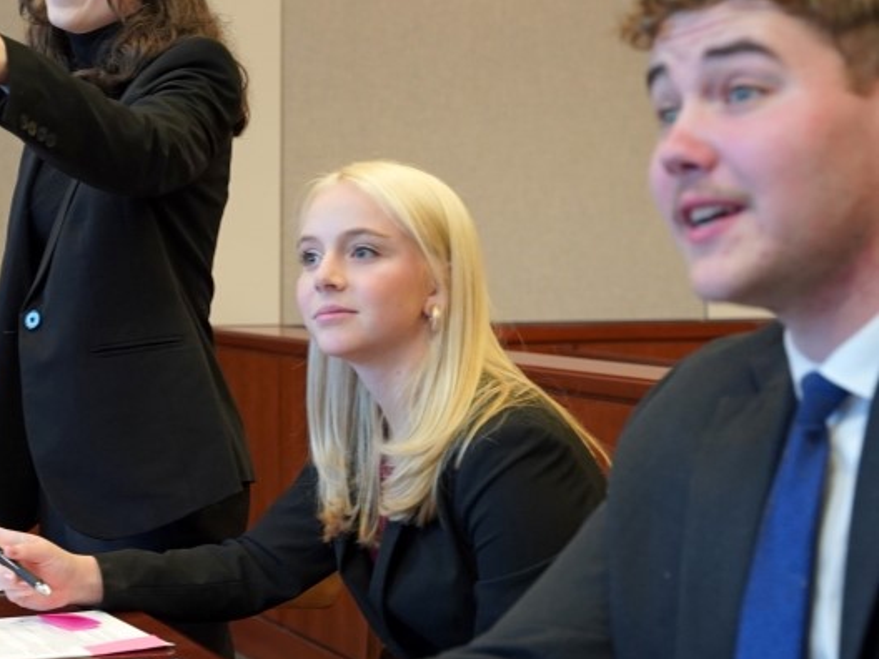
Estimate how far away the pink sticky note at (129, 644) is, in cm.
178.8
